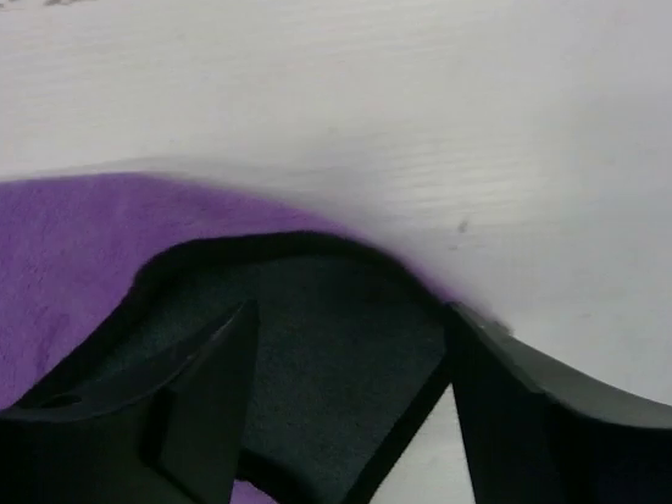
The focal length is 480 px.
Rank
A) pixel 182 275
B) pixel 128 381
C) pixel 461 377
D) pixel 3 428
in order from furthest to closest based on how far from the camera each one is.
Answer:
pixel 182 275, pixel 461 377, pixel 128 381, pixel 3 428

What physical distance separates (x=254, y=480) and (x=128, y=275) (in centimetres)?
9.4

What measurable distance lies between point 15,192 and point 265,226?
96 millimetres

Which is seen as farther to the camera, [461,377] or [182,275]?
[182,275]

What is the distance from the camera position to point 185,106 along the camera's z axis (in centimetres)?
19.0

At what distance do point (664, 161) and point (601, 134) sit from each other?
0.093ft

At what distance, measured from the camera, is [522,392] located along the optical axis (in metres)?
0.09

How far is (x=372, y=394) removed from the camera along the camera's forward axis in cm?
18.9

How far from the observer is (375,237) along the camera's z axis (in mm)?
193

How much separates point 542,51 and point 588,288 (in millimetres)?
97

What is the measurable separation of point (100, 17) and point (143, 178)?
6.6cm

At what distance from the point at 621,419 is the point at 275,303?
140mm

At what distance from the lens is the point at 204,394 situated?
104 millimetres

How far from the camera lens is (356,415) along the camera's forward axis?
0.19m

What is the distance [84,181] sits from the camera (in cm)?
18.4

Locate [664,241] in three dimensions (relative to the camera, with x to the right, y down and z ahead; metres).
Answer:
(0.135, -0.005, 0.191)

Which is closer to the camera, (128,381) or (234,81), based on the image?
(128,381)

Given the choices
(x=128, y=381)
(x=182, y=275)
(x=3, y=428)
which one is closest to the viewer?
(x=3, y=428)

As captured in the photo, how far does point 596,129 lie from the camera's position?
18.8 cm

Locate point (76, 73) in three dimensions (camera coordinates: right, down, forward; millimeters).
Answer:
(-102, -70, 190)

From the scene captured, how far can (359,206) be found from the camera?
7.58 inches

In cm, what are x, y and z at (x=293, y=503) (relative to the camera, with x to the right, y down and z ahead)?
(-1.7, 10.1, 19.2)

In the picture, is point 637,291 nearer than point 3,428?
No
